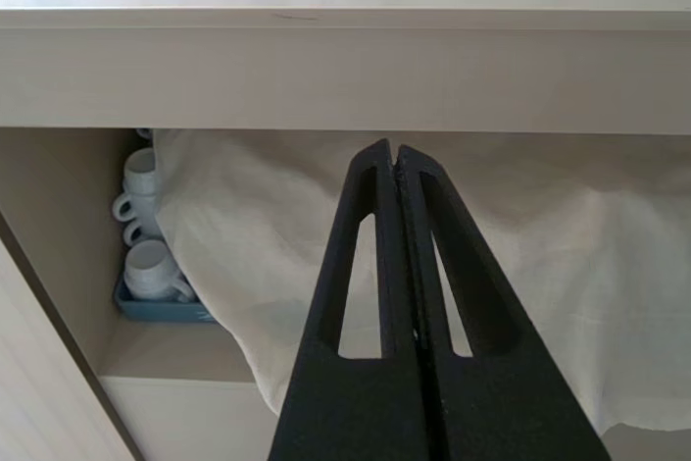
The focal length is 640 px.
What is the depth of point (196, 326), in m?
0.837
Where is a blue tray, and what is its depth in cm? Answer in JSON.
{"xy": [148, 310], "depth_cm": 83.8}
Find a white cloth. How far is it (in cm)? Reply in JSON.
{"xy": [618, 220], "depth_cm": 69.1}
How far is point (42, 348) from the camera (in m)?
0.739
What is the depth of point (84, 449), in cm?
92.5
